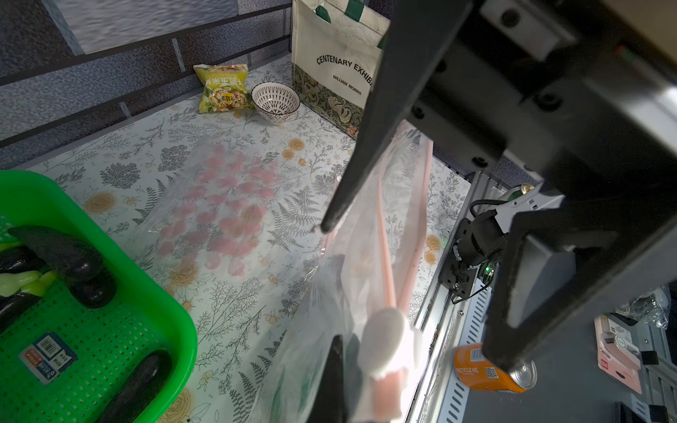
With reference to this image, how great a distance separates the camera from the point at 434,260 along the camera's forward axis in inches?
21.20

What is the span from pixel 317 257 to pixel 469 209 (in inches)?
16.51

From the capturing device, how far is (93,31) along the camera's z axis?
1.362ft

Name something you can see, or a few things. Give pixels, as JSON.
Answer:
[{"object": "white slider", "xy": [385, 341]}]

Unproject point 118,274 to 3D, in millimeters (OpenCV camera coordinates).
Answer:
(-292, 79, 310)

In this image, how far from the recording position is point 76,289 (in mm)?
310

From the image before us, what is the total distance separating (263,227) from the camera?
46.9 cm

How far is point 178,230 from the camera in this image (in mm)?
424

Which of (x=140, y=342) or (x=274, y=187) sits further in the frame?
(x=274, y=187)

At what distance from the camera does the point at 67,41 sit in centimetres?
39.5

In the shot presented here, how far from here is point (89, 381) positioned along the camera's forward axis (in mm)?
303

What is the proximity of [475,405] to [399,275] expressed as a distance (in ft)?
1.538

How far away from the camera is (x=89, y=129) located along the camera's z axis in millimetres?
484

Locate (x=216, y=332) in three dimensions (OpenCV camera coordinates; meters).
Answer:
(-0.194, 0.176, 0.366)

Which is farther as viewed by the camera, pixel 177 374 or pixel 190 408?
pixel 190 408

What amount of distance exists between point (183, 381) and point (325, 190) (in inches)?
15.36

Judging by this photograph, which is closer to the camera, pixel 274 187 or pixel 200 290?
pixel 200 290

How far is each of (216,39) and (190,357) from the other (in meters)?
0.669
